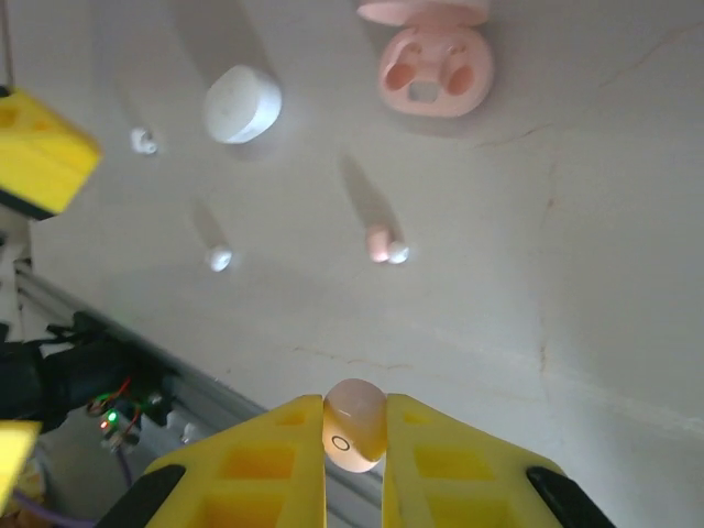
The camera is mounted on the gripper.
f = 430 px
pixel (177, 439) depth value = 17.3 in
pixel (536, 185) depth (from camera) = 8.0 in
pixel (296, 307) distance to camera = 12.2 in
